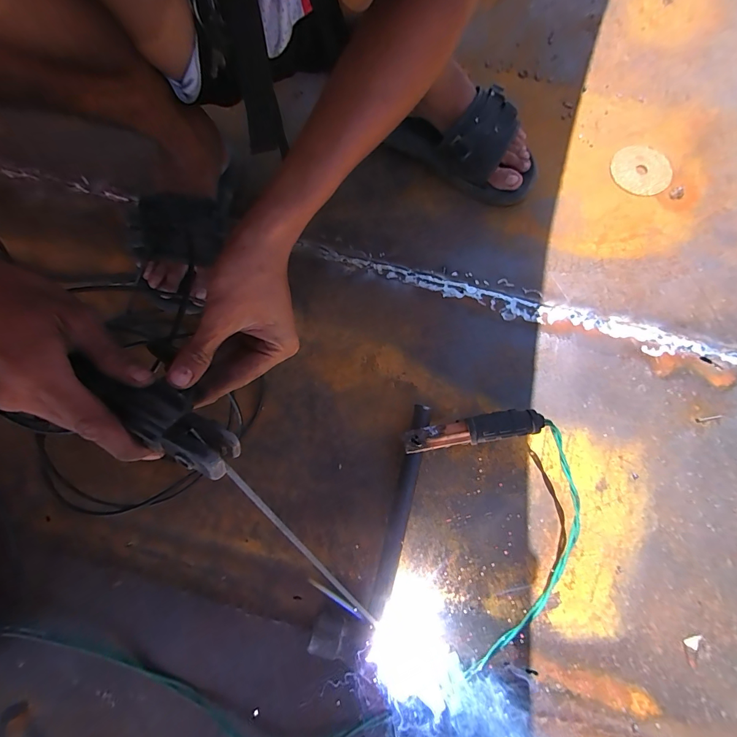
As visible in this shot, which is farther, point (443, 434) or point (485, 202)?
point (485, 202)

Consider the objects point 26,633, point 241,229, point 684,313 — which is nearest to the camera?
point 241,229

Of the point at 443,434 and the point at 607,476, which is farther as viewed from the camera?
the point at 607,476

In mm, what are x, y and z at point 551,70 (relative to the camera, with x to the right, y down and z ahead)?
(284, -463, 556)

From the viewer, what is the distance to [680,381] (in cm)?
44.8

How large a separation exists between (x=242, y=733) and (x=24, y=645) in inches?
9.51

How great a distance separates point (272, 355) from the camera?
0.277 m

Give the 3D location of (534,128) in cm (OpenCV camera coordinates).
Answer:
(24.8, -35.8, 53.4)

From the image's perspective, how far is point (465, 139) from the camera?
1.503ft

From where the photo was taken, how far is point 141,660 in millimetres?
367

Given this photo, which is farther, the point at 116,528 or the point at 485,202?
the point at 485,202

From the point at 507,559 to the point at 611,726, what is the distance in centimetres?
17.9

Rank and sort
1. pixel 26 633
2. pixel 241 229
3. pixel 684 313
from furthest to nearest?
pixel 684 313
pixel 26 633
pixel 241 229

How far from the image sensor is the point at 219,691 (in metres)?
0.362

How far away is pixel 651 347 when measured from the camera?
0.454 metres

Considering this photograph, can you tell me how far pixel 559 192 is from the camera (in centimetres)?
51.4

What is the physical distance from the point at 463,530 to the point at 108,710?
41.0 cm

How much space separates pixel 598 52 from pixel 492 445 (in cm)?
63.6

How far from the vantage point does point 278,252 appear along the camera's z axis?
25.9cm

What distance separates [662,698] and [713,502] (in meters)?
0.214

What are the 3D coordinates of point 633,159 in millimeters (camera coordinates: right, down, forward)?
(384, -303, 520)

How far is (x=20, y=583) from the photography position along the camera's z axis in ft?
1.235

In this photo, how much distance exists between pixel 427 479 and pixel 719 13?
34.96 inches
